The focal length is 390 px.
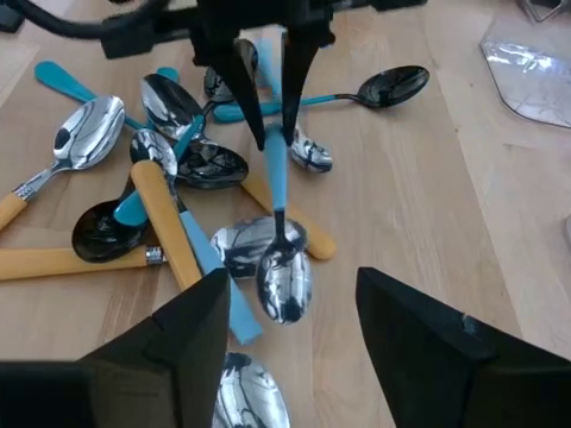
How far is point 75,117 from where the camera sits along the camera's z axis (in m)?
0.253

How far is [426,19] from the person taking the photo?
0.469m

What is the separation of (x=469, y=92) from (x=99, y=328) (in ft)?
1.298

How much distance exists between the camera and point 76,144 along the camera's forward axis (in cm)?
24.5

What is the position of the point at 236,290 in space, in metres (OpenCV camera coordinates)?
(-0.028, 0.043, 0.216)

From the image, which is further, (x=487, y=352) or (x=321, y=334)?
(x=321, y=334)

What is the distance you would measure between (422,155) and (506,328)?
0.484 feet

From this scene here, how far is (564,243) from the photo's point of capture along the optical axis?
31.4 centimetres

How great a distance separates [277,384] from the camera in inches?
8.13

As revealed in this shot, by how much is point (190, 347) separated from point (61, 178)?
0.228 m

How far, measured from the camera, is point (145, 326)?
6.8cm

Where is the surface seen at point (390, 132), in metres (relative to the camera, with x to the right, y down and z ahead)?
(0.090, -0.071, 0.343)

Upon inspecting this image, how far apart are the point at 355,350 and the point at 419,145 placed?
0.193 meters

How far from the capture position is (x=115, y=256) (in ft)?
0.672

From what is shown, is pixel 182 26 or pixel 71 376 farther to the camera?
pixel 182 26

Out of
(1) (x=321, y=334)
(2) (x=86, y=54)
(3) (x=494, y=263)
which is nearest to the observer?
(1) (x=321, y=334)

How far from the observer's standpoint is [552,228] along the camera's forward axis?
0.320m

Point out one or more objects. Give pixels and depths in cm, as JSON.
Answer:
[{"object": "light-blue-handled spoon", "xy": [275, 178], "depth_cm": 23.9}]
